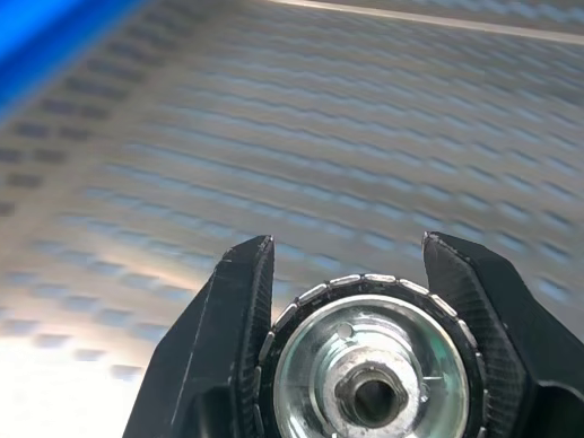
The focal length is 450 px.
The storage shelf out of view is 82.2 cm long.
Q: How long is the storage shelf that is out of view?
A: The storage shelf is 82.2 cm long.
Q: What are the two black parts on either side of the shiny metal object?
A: They are the fingers of a gripper.
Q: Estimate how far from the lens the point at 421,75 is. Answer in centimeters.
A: 25.6 cm
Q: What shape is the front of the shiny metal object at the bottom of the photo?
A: It is round.
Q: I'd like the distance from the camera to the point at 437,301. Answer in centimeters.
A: 7.3 cm
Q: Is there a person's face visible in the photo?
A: No, there isn't a face anywhere in the photo.
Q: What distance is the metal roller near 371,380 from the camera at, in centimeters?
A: 6.9 cm
